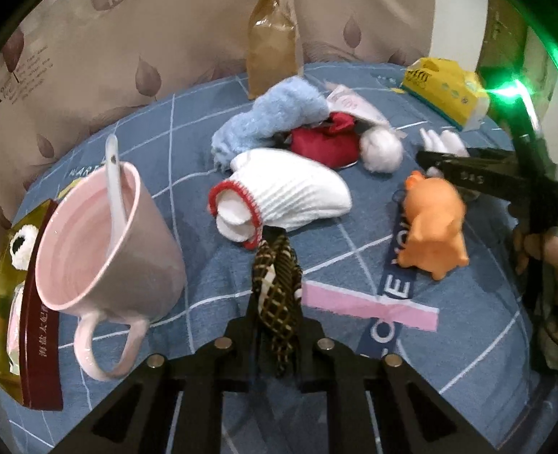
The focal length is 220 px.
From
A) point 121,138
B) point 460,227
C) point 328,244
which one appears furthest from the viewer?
point 121,138

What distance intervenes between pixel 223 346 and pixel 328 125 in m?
0.179

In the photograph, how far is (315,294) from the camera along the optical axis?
0.446 feet

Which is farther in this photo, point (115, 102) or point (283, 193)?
point (115, 102)

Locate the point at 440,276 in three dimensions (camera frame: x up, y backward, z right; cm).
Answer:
(-3.4, -12.5, 11.7)

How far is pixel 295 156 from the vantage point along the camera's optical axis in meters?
0.164

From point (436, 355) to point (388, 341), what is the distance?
0.042 m

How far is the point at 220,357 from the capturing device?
67 millimetres

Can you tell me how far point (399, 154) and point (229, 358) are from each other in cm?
19.8

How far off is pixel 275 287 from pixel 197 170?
0.161 metres

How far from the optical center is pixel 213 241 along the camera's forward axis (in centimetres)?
16.1

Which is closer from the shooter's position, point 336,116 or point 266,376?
point 266,376

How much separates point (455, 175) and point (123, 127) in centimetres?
47.8

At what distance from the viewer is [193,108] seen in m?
0.291

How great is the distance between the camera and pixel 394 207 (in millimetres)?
170

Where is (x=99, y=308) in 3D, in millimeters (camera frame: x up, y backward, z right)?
(-36, -72, -83)

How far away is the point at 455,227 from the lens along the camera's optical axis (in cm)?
10.1

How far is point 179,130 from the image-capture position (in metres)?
0.259

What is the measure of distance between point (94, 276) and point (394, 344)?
0.218 m

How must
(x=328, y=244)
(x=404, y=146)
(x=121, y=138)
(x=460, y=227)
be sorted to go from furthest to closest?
(x=121, y=138), (x=404, y=146), (x=328, y=244), (x=460, y=227)

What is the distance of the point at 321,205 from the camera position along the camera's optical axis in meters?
0.147

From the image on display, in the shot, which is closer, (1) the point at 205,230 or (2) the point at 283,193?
(2) the point at 283,193

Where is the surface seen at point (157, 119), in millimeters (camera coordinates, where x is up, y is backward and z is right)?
(179, -291, -195)
